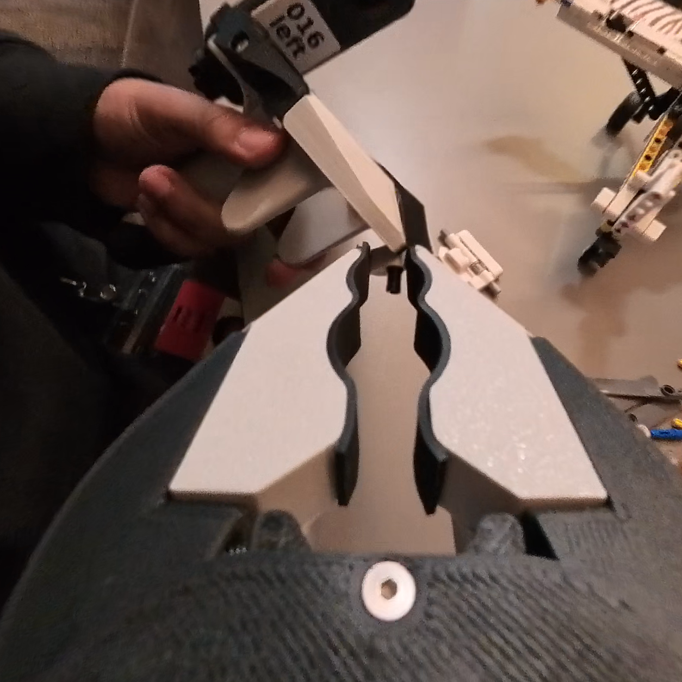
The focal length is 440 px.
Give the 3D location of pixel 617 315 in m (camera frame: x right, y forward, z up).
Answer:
(0.180, 0.265, 0.017)

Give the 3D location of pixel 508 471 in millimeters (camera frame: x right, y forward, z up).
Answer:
(26, 67, -19)

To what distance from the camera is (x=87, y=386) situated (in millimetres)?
242

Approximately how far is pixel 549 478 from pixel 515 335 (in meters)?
0.034

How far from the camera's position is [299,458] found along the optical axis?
0.237 ft

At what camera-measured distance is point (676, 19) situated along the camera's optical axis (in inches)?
9.82

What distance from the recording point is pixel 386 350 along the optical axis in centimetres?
24.0

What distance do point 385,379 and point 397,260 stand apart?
10.0cm

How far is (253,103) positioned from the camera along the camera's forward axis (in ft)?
0.576

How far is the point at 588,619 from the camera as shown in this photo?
49 millimetres

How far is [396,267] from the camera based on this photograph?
14.7cm

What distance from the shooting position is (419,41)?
1.208ft

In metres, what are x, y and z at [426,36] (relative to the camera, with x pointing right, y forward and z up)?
(0.082, 0.374, 0.289)

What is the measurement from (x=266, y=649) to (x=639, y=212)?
0.820ft

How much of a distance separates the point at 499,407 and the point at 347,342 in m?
0.041

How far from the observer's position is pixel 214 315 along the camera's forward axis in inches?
11.16
